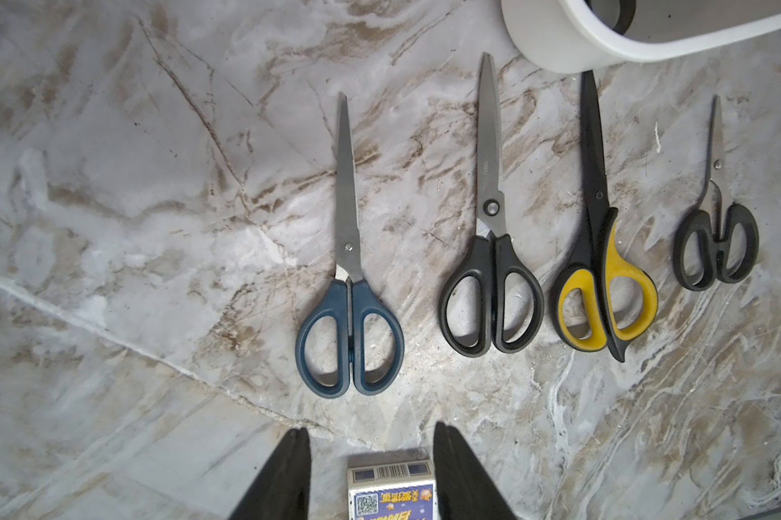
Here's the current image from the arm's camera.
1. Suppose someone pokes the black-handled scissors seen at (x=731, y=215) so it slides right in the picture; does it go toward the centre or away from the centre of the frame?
away from the centre
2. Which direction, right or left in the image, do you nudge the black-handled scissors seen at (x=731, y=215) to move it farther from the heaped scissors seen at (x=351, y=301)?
right
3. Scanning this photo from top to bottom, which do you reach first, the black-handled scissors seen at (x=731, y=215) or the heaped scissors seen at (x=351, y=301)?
the black-handled scissors
